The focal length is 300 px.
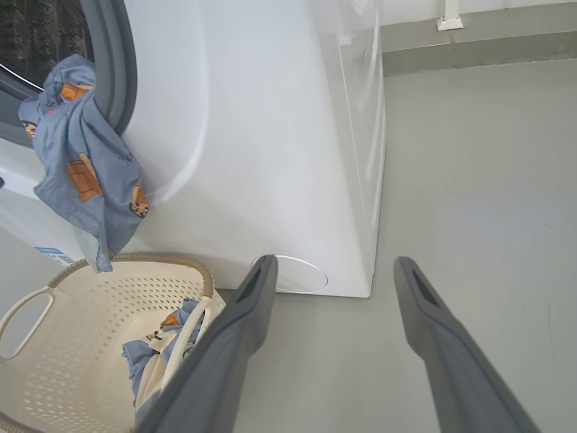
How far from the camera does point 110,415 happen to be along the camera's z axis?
449 millimetres

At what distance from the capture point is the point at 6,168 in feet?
1.34

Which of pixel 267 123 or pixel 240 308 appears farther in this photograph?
pixel 267 123

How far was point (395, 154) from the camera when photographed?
0.61m

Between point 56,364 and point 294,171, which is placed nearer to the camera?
point 294,171

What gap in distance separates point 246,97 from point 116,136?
16.1 centimetres

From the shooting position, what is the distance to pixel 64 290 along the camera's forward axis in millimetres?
483

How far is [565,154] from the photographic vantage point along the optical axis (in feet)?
1.54

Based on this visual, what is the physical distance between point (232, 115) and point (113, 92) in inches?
4.57

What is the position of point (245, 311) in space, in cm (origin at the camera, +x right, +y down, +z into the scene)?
(-1.1, 2.4, 7.7)

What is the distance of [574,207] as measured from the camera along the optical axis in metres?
0.41

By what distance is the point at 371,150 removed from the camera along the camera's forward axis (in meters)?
0.39

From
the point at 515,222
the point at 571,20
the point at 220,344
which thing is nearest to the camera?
the point at 220,344

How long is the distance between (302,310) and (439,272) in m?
0.22

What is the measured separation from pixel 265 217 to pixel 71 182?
0.19 metres

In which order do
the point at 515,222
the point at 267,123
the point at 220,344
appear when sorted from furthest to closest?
the point at 515,222 → the point at 267,123 → the point at 220,344

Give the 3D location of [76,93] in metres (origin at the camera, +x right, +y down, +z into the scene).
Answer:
(-0.215, -0.126, 0.320)

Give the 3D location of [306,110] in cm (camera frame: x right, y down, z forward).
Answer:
(1.3, -7.4, 20.6)

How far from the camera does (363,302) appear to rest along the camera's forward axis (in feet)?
1.41

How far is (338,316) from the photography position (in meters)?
0.43

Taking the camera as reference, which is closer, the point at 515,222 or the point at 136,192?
the point at 136,192

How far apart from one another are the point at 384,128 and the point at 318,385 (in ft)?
1.58

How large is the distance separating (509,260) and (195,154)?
0.44 metres
